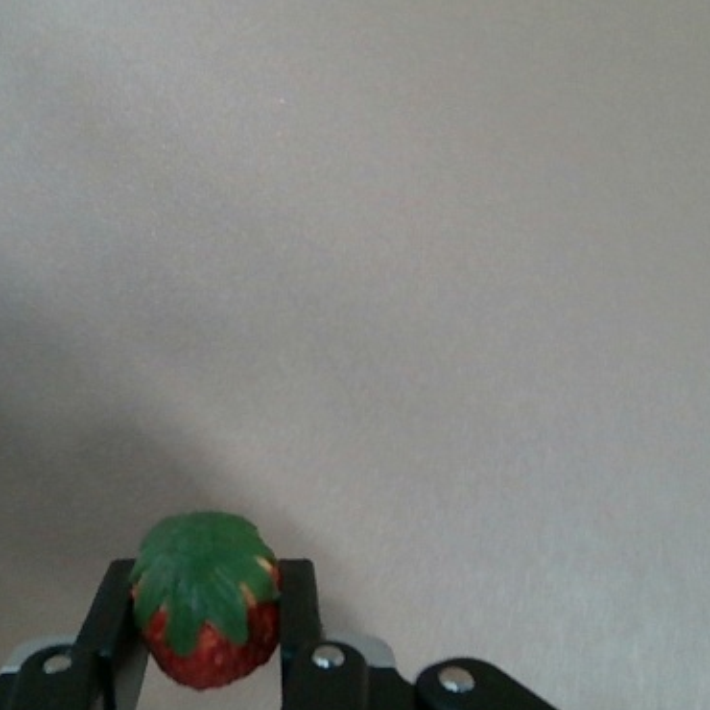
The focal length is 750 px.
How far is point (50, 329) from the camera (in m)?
0.21
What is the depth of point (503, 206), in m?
0.21
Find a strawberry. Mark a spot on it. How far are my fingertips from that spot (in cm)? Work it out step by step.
Where the fingertips would meet: pixel (212, 609), depth: about 16.4 cm
Strawberry: pixel (204, 576), depth: about 13.5 cm
Forward = object depth - fingertip depth = 13.5 - 16.4 = -2.9 cm
Right of the fingertips: about 0.0 cm
Down from the fingertips: about -1.7 cm
Straight-line distance = sqrt(forward^2 + right^2 + down^2) = sqrt((-2.9)^2 + 0.0^2 + (-1.7)^2) = 3.4 cm
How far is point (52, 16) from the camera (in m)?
0.23
